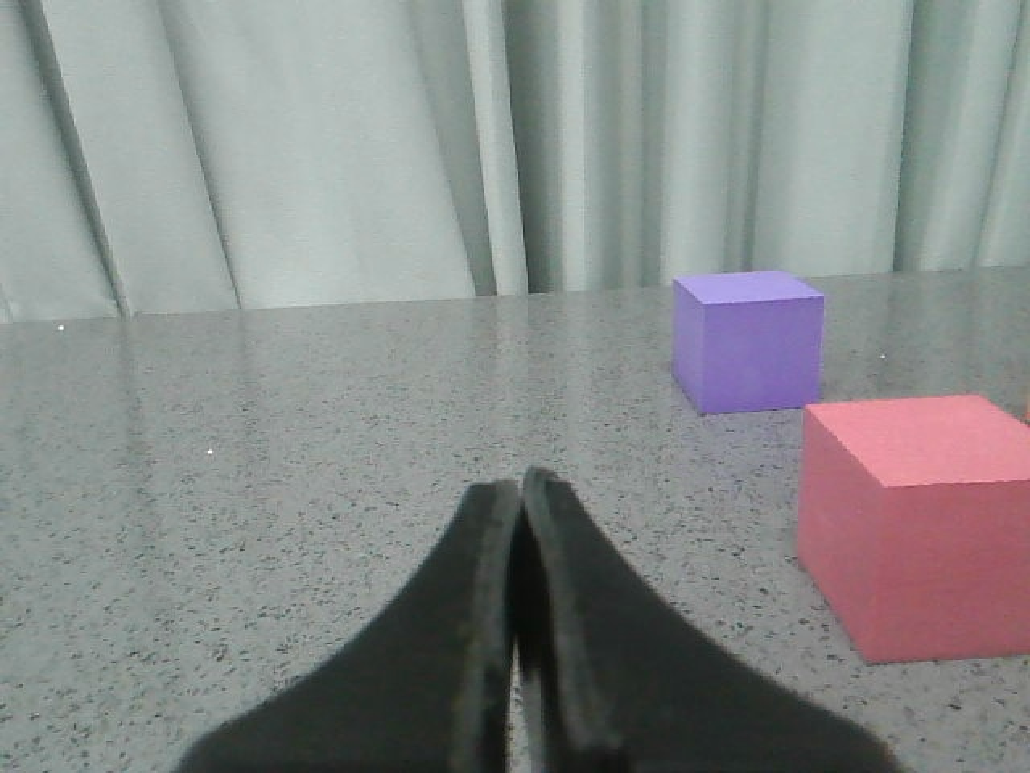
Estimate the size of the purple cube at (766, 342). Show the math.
Real size ≈ 7.9 cm
Endpoints: (673, 342), (821, 342)
Size in pixels = 821 − 673 = 148 px
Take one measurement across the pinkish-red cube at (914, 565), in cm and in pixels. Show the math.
Real size ≈ 8.2 cm
Endpoints: (914, 398), (914, 659)
Size in pixels = 659 − 398 = 261 px
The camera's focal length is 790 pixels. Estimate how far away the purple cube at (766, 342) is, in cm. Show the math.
Distance from the camera = focal length × real size / size in pixels = 790 × 7.9 / 148 = 42.2 cm
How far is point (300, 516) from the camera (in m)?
0.333
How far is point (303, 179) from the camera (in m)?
0.631
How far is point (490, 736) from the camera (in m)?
0.067
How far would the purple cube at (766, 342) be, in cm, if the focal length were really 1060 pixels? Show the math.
Distance from the camera = focal length × real size / size in pixels = 1060 × 7.9 / 148 = 56.6 cm
